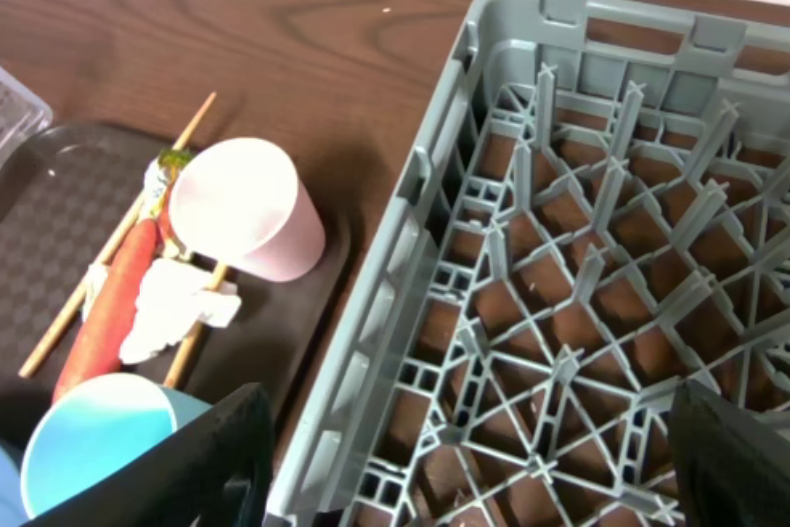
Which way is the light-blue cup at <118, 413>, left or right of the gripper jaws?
The answer is left.

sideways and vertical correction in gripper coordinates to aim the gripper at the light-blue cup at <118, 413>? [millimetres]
Go 196 millimetres left and 135 millimetres down.

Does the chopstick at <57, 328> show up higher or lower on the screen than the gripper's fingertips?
In the photo, the chopstick at <57, 328> appears higher than the gripper's fingertips.

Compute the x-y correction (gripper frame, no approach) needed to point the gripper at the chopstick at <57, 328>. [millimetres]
Move the gripper 292 millimetres left and 136 millimetres down.

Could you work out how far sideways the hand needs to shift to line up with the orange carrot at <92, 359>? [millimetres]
Close to 247 millimetres left.

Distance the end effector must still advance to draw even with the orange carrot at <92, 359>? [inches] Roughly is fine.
Something like 8 inches.

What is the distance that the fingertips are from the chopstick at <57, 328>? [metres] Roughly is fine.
Around 0.39 metres to the chopstick at <57, 328>.

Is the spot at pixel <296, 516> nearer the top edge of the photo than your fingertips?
No.

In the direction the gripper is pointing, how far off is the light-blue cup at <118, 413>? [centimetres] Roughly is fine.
Looks like 14 centimetres.

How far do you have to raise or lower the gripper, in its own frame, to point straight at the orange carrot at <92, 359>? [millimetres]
Go 139 millimetres down.

